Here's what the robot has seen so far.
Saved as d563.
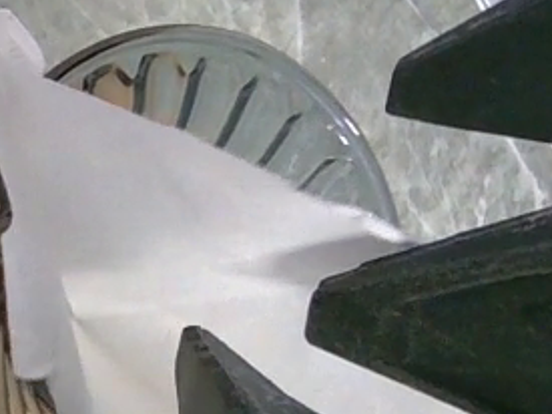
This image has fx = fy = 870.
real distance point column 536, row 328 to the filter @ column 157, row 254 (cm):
6.0
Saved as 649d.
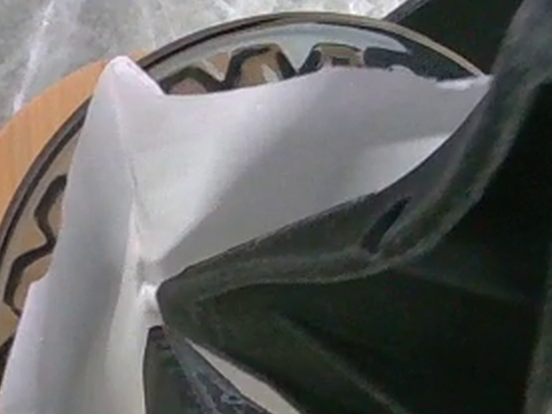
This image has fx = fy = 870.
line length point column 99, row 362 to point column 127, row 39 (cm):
22.3
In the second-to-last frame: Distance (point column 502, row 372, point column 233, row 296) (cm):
4.5
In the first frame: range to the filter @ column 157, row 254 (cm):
15.0
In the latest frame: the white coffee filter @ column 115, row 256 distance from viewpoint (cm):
15.6
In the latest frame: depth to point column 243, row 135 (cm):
15.1
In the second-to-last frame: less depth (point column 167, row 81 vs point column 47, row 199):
point column 47, row 199
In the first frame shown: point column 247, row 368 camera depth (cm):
12.1
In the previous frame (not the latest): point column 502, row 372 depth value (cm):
13.4
